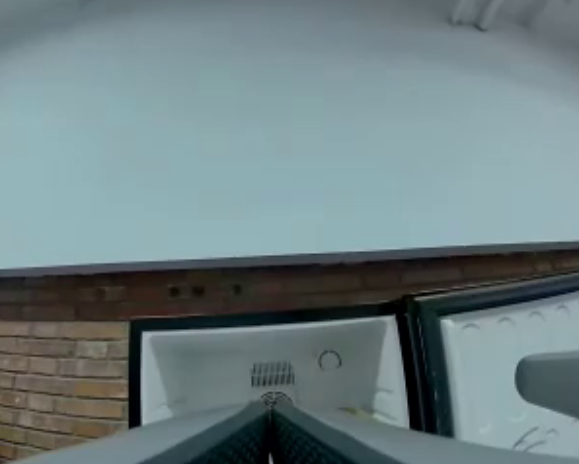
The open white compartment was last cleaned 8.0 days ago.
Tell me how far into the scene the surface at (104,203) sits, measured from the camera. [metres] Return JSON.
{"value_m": 0.797}
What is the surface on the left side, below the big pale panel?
It is a brick wall.
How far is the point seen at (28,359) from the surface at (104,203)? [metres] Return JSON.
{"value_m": 0.587}
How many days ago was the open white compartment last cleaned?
It was last cleaned 8.0 days ago.
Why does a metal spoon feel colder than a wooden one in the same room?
Metal conducts heat away from your hand faster than wood does.
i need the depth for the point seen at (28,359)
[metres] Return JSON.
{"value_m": 0.693}
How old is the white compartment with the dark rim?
I can't tell its age from the photo.
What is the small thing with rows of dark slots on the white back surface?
It looks like a vent grille.
